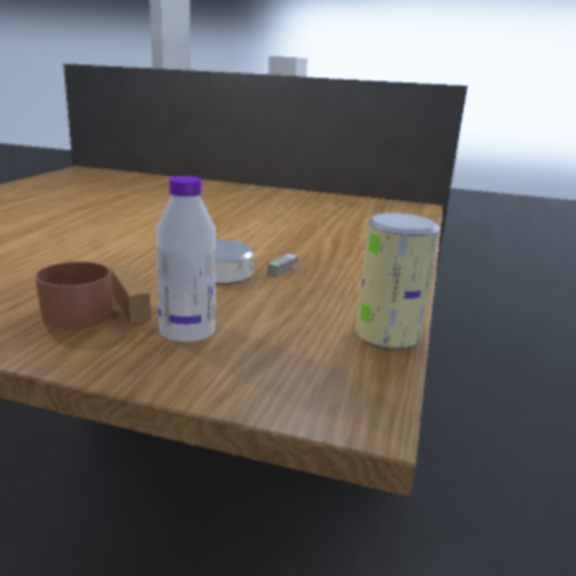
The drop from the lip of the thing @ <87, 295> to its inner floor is 2 in.
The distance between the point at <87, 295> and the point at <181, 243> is 5 in.
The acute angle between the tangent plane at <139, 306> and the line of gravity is 0 degrees.
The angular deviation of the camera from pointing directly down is 69 degrees.
